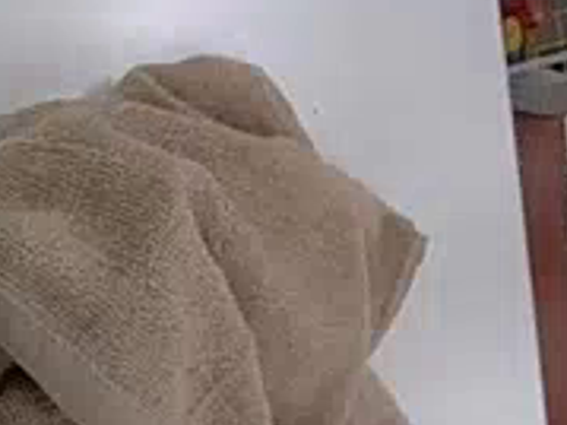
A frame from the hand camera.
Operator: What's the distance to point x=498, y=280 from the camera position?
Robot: Point x=498, y=280 has a depth from the camera of 56.3 cm.
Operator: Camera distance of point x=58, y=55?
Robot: The camera's distance to point x=58, y=55 comes out to 29.3 cm.
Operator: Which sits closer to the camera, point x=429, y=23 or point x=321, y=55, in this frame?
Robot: In this photo, of point x=429, y=23 and point x=321, y=55, the one closer to the camera is point x=321, y=55.
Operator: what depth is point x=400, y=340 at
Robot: Point x=400, y=340 is at a depth of 45.5 cm.
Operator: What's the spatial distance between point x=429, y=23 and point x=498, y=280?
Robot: Between point x=429, y=23 and point x=498, y=280, the distance is 20.4 cm.
